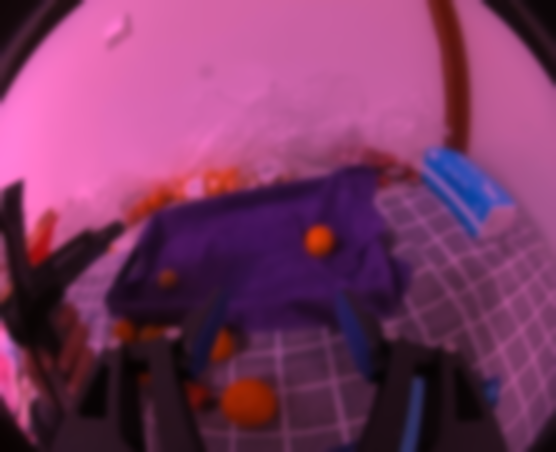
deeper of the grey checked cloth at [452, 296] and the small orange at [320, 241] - the small orange
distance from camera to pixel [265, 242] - 27.4 centimeters
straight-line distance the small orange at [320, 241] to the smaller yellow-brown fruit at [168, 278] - 18.5 centimeters
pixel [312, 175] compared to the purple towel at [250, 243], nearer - the purple towel at [250, 243]
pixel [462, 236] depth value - 19.5 centimeters
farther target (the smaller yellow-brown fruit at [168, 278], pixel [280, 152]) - pixel [280, 152]
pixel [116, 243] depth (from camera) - 36.9 centimeters
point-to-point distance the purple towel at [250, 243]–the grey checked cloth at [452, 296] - 24.2 centimeters
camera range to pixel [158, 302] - 22.5 centimeters
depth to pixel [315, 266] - 22.4 centimeters
